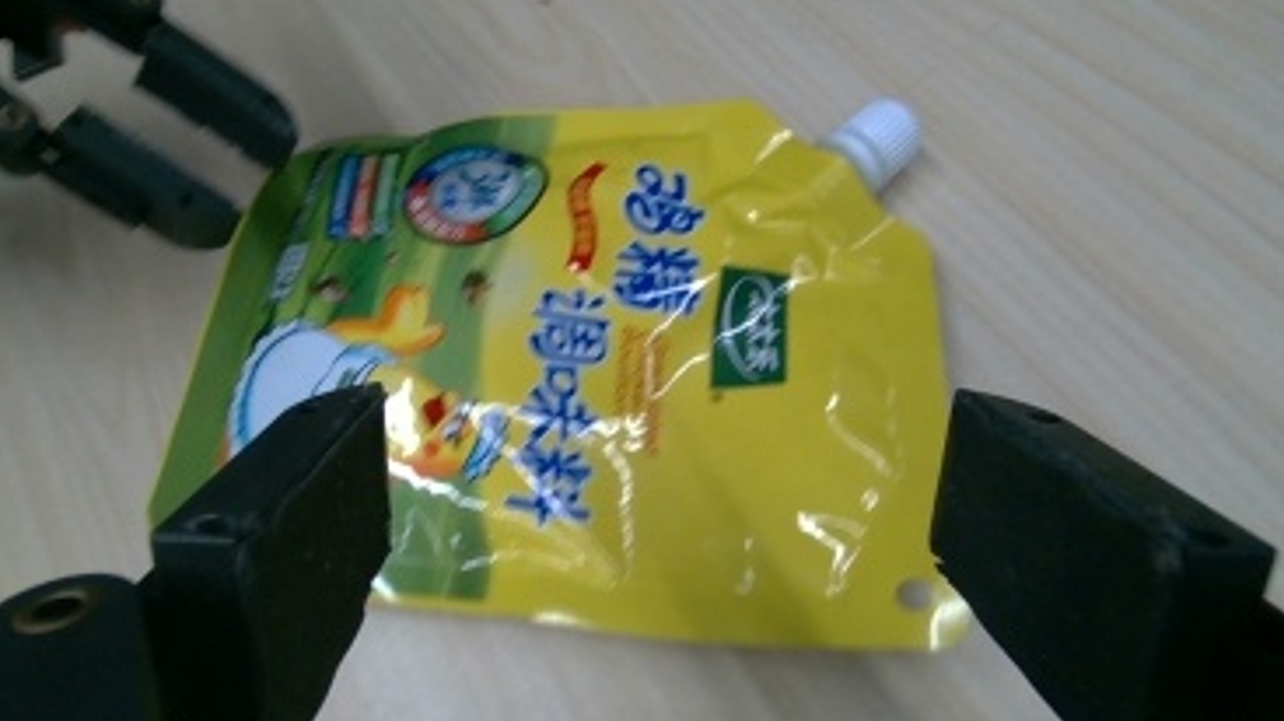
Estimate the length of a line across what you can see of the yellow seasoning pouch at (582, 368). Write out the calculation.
True size: about 20.0 cm
Opposite edges: (202, 357), (947, 380)
Apparent size = sqrt((947 - 202)^2 + (380 - 357)^2) = 745 px
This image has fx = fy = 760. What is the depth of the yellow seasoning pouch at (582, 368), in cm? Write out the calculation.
Distance from the camera = focal length * true size / apparent size = 760 * 20.0 / 745 = 20.4 cm
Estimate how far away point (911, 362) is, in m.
0.185
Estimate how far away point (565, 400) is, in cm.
18.7
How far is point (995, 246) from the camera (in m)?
0.201
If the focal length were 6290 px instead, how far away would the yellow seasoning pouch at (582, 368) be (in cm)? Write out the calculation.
Distance from the camera = focal length * true size / apparent size = 6290 * 20.0 / 745 = 168.9 cm
